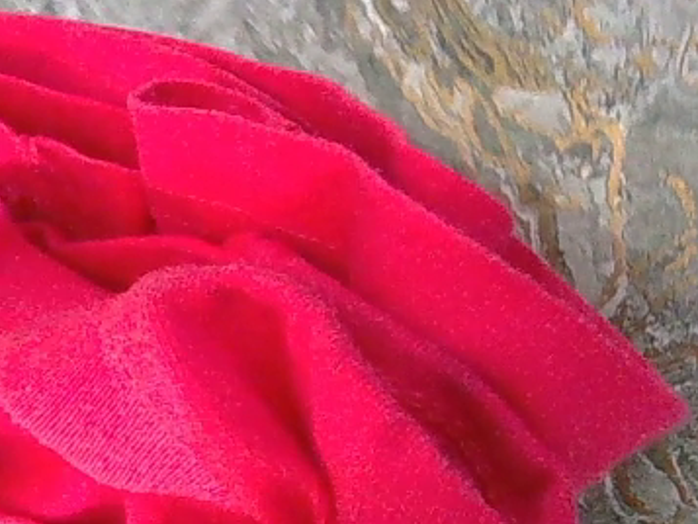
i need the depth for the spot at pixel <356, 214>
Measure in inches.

3.6

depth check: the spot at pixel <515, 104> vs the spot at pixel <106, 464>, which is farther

spot at pixel <515, 104>

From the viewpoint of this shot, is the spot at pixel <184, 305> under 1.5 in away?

no

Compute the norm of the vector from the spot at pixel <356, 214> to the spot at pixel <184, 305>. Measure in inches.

0.9

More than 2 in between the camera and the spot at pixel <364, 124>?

yes

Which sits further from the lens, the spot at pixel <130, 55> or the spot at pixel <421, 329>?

spot at pixel <130, 55>

